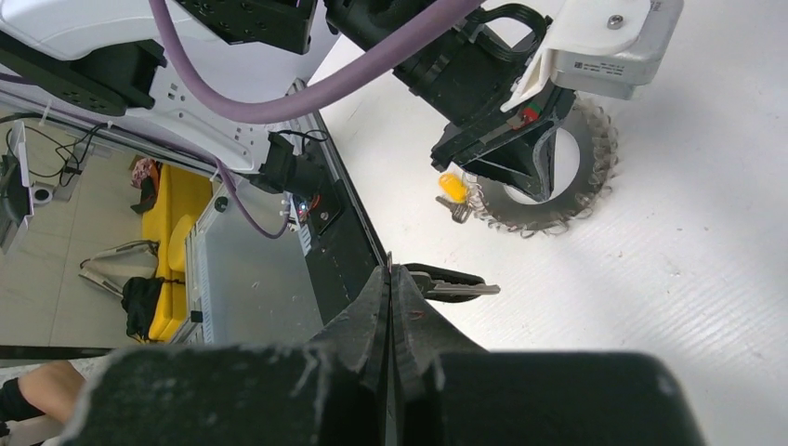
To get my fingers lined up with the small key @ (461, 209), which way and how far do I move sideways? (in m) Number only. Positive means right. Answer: 0.079
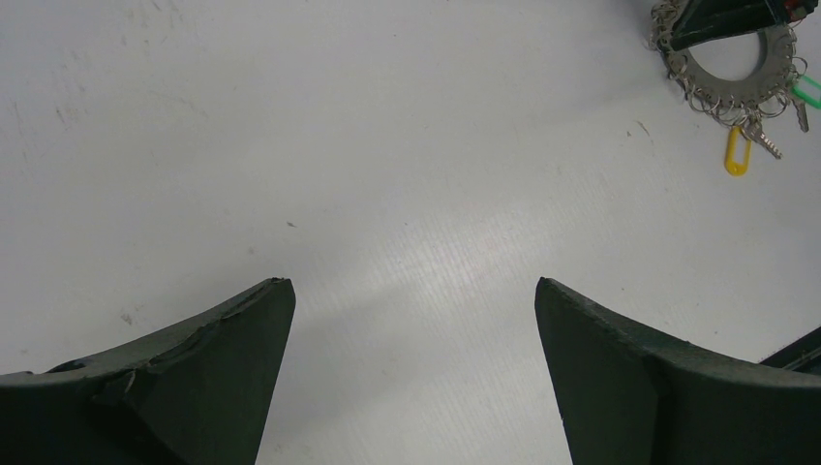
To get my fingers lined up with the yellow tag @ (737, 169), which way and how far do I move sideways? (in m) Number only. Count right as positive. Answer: 0.290
